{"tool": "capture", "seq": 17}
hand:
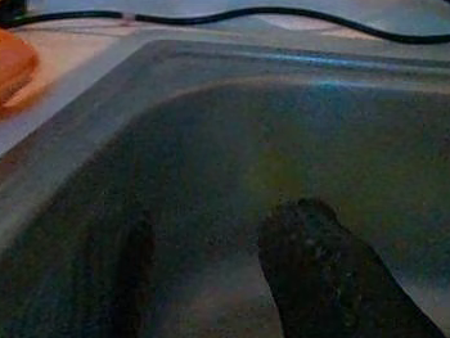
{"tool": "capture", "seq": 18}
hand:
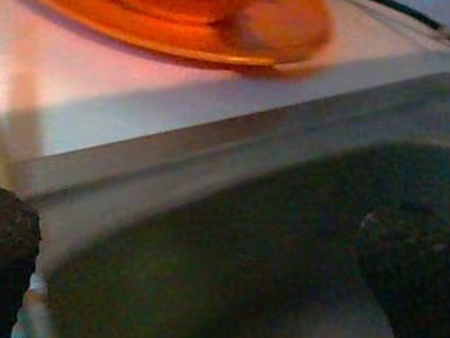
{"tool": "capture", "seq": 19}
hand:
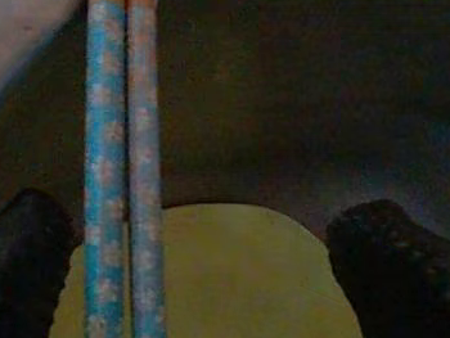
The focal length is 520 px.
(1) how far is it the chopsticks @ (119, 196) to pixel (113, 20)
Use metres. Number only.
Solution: 0.037
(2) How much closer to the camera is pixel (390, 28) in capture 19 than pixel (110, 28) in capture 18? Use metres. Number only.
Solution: 0.072
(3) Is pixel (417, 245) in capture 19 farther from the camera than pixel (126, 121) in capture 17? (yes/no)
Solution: no
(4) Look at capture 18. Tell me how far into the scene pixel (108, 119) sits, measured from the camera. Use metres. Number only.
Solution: 0.228
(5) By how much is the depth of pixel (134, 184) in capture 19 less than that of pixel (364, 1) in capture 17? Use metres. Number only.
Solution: 0.312
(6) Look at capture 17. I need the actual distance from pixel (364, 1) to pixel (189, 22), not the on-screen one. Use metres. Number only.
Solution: 0.141
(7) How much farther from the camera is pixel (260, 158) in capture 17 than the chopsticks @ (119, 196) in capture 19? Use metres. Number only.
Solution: 0.271
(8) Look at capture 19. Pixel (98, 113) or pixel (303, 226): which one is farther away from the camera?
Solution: pixel (303, 226)
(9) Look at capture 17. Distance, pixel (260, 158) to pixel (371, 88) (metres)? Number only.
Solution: 0.085
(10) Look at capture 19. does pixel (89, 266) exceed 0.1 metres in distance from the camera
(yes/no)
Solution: no
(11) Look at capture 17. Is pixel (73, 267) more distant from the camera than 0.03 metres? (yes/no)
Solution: yes
